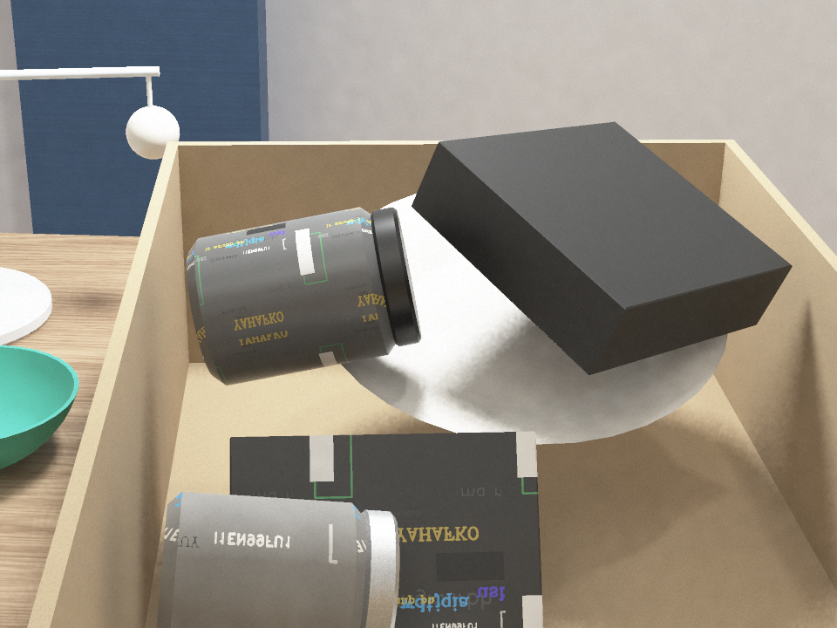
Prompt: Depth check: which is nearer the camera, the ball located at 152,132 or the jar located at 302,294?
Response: Closer: the jar

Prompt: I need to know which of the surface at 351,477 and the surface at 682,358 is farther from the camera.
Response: The surface at 682,358, I'd say.

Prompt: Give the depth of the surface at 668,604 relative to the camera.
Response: Maybe 809 mm.

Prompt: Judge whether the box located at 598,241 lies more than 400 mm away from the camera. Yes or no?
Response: Yes

